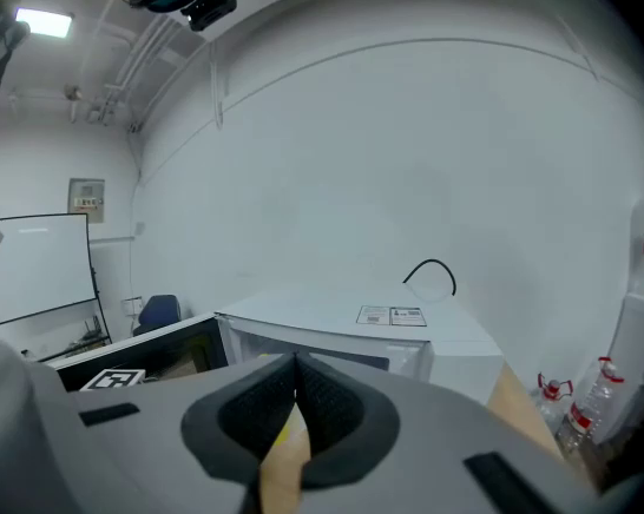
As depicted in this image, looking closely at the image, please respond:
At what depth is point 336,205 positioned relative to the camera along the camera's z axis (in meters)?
0.723

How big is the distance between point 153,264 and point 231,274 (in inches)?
47.21

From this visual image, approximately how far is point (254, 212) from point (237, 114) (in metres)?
0.674

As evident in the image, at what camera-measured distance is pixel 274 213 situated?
0.821 metres

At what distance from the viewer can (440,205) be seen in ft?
1.953

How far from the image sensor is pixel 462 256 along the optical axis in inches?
22.93

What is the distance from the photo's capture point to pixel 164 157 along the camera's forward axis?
117.3 centimetres

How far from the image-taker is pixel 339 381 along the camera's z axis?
0.073 metres

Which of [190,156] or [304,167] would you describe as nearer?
[304,167]

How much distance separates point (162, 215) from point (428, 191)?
75.31 inches

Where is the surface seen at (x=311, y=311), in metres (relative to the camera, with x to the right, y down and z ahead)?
(-0.015, 0.086, 0.269)

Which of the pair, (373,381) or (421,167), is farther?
(421,167)

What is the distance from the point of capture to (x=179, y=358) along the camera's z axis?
0.201 meters

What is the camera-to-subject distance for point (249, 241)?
0.883m

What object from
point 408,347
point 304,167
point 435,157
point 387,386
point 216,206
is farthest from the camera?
point 216,206

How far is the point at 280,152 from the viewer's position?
78.5 cm

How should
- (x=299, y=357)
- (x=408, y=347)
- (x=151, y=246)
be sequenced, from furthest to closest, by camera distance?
(x=151, y=246), (x=408, y=347), (x=299, y=357)

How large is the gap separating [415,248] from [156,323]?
1644 millimetres

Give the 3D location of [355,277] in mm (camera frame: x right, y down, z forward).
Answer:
(138, 84, 723)

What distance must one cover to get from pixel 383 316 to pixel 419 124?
2.500 ft

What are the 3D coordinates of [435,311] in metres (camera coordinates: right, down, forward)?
(0.167, 0.078, 0.235)

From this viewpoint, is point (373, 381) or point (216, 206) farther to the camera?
point (216, 206)

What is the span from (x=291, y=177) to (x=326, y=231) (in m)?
0.304
